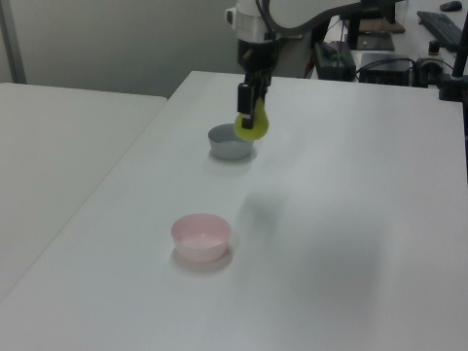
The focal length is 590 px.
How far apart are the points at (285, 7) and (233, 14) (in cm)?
21.2
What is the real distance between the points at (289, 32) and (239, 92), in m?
0.182
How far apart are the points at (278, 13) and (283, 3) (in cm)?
1.7
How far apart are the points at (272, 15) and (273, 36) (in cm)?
12.0
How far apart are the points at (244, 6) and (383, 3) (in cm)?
25.4
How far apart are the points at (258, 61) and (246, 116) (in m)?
0.112
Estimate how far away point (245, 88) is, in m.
1.100
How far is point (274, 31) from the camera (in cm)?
105.3
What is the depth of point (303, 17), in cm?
91.1
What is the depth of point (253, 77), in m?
1.113
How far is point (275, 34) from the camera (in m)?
1.058
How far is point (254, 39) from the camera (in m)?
1.060
